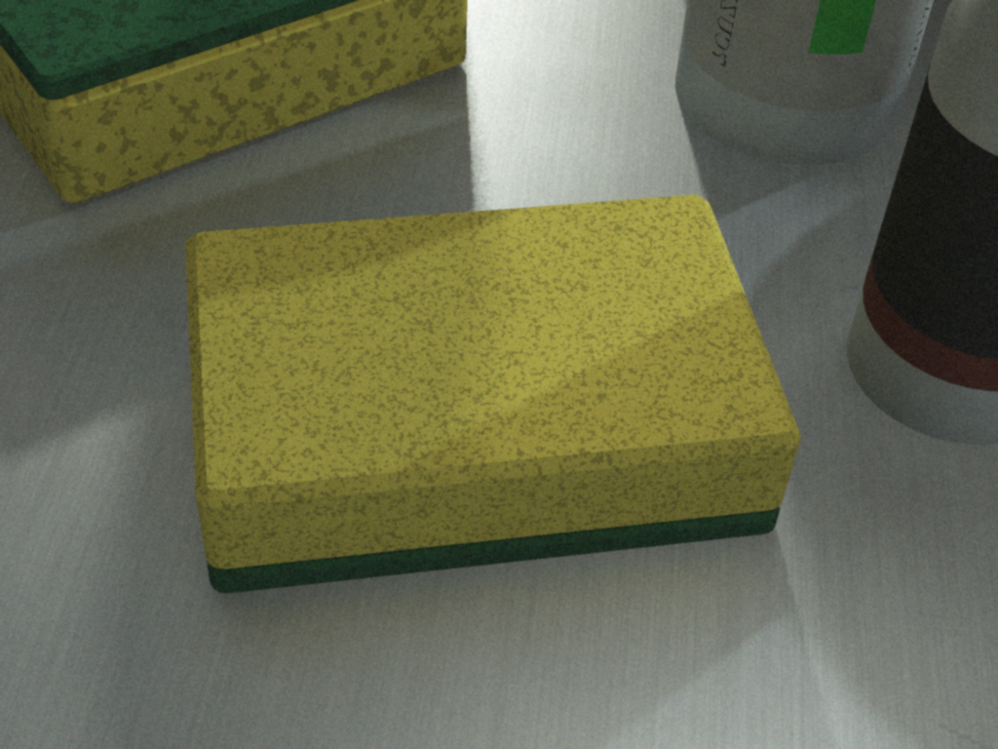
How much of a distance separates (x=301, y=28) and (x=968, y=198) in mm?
148

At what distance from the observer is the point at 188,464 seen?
0.28 meters

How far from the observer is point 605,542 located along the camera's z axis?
263 mm

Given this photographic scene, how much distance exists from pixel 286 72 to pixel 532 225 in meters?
0.08

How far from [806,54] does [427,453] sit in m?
0.13

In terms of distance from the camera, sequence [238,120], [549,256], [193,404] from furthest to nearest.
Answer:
[238,120] > [549,256] > [193,404]

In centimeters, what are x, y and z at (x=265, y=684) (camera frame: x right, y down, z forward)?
(-3.8, 5.0, 24.6)

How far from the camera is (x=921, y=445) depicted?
0.29 meters

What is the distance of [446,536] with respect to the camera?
254 millimetres

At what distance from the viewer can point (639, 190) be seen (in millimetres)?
334

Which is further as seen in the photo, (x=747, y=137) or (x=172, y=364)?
(x=747, y=137)

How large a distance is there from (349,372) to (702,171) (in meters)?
0.12

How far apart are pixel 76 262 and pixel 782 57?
6.04 inches

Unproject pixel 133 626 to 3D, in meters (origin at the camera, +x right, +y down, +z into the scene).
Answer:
(-0.061, 0.042, 0.252)

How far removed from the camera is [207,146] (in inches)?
13.02

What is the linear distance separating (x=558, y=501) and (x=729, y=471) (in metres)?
0.03

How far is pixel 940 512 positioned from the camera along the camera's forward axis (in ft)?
0.91

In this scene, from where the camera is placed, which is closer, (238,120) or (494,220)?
(494,220)

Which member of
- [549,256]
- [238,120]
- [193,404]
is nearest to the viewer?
[193,404]

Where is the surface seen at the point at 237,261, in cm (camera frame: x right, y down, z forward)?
(-4.7, -2.0, 27.4)

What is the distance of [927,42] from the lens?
1.239 feet

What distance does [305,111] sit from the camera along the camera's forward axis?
34.1 cm

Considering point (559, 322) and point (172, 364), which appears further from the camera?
point (172, 364)
